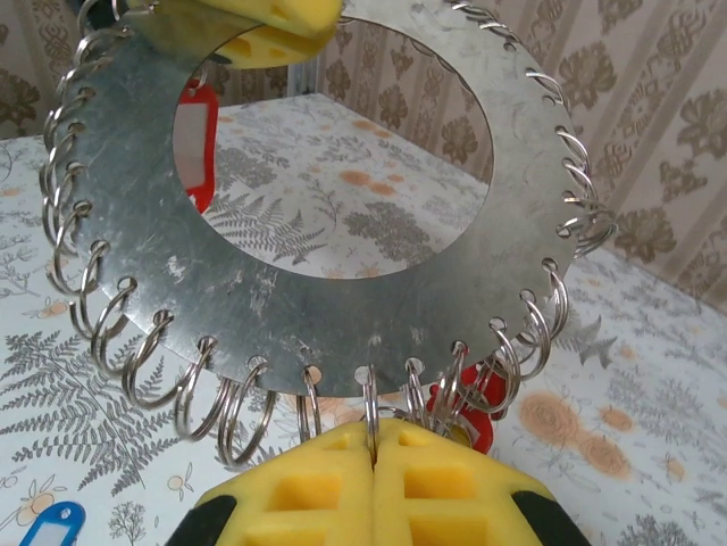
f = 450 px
Which of these two is further from the camera: point (x=157, y=236), point (x=339, y=209)? Reply in plain English.
Answer:
It's point (x=339, y=209).
distance from point (x=316, y=65) to point (x=36, y=199)? Reply in plain English.
Answer:
Just about 55.4 cm.
what depth is point (x=698, y=273) at
Reply in plain English.
Answer:
Its depth is about 49.5 cm.
So how far is point (x=546, y=175) from point (x=698, y=273)? Reply in plain English.
Answer:
That's roughly 49.1 cm.
